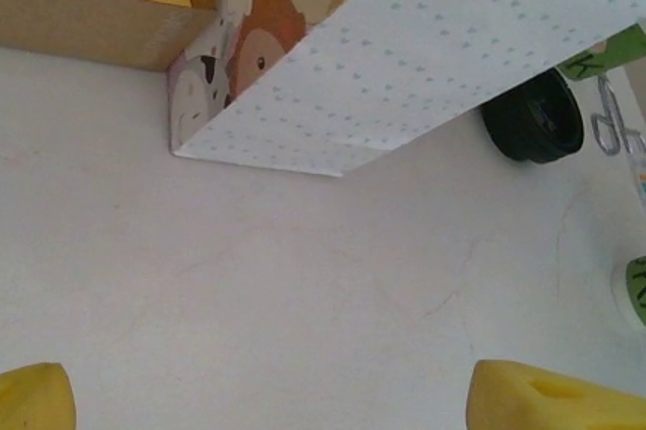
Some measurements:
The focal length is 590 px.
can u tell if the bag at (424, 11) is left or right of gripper right
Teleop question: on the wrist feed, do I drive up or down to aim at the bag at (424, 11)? up
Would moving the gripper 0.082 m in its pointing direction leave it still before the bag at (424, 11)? yes
